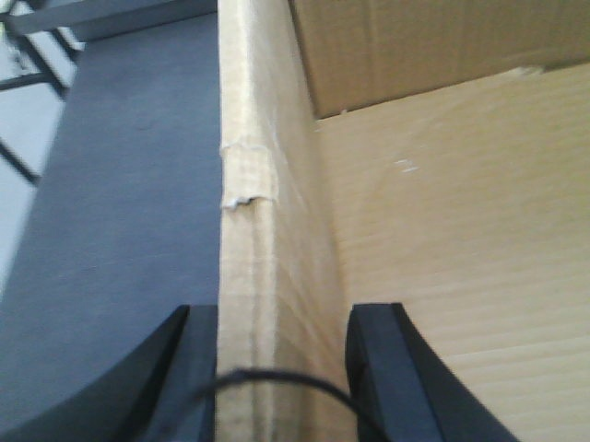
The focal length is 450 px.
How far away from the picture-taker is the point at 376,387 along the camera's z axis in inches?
3.00

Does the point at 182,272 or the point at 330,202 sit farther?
the point at 182,272

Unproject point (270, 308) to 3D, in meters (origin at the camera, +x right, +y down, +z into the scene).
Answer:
(-0.003, 0.022, 0.095)

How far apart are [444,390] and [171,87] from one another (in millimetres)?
737

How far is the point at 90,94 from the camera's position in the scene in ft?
2.586

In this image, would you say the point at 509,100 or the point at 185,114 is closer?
the point at 509,100

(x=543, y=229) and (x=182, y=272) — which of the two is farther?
(x=182, y=272)

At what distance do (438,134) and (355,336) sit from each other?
0.253 meters

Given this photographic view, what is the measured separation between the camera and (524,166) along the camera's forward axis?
297mm

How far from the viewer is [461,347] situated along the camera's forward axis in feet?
0.824

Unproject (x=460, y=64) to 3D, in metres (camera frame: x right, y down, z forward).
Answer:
(0.123, -0.095, 0.319)

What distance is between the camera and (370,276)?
0.276 meters

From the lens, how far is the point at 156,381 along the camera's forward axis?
0.078 meters

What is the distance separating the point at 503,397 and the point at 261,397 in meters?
0.204

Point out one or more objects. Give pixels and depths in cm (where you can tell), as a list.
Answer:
- black cable (277,379)
- torn tape strip (250,180): 11.2 cm
- carton (247,267): 9.9 cm

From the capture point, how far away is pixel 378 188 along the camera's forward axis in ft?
1.002

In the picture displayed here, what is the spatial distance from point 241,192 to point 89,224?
55.0 cm

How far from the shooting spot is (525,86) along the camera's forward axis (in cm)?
32.3
